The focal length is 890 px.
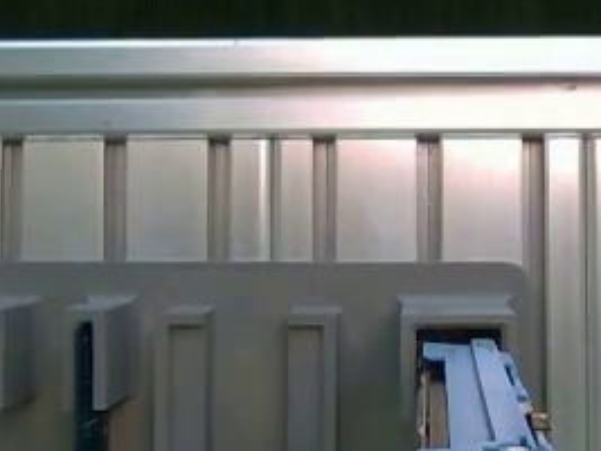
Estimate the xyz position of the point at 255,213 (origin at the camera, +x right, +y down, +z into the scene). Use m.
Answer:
(-0.016, -0.005, 0.341)

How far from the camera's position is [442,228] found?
0.33 m

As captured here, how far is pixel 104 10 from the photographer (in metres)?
1.19

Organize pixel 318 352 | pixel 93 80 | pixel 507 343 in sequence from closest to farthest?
pixel 507 343, pixel 318 352, pixel 93 80

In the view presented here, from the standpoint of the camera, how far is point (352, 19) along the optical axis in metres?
1.14

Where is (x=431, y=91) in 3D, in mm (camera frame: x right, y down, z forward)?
(49, -51, 333)

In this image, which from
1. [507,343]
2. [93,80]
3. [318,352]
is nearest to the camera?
[507,343]

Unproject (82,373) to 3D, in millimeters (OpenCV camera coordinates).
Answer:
(-73, 50, 319)

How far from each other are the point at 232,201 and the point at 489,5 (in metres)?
0.86

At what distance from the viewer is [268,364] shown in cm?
33.2

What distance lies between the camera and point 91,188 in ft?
1.15

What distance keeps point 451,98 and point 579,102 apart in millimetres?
49

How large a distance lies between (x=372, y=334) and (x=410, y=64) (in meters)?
0.10

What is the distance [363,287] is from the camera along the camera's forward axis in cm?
32.9

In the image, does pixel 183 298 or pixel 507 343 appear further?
pixel 183 298

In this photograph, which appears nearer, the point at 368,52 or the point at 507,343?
the point at 507,343

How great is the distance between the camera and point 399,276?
328 millimetres

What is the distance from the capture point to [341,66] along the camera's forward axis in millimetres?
337

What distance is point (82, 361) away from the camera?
0.32 metres

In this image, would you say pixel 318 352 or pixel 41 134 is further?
pixel 41 134

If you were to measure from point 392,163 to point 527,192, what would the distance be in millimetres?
52

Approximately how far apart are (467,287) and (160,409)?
0.12 meters

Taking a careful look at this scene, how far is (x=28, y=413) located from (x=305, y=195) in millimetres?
129
